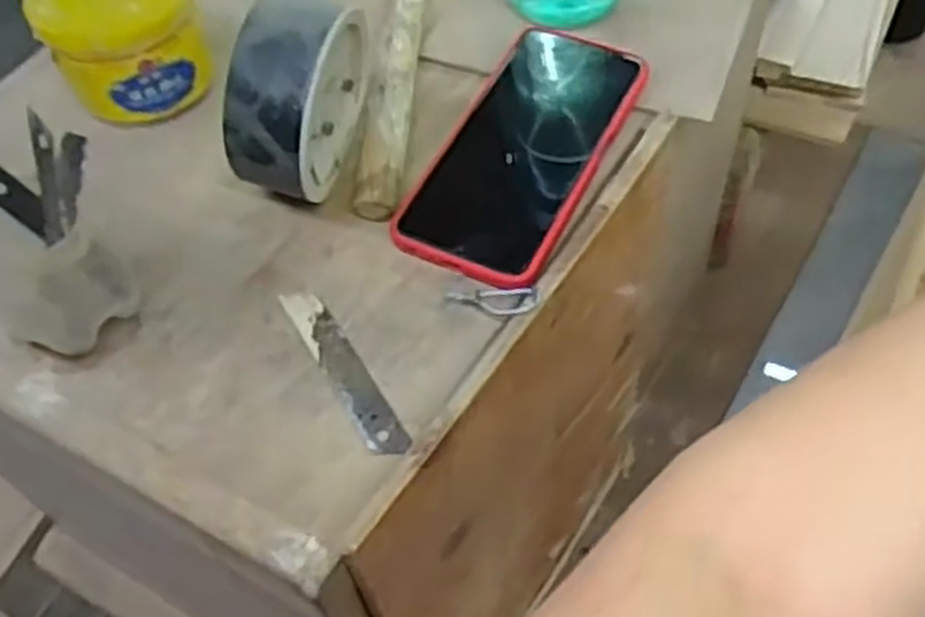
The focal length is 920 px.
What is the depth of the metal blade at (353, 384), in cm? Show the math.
Edges: (295, 293), (398, 456)
Physical size ≈ 8.9 cm
Apparent size = √((398 - 295)² + (456 - 293)²) = 193 px
Depth = focal length × physical size / apparent size = 920 × 8.9 / 193 = 42.4 cm
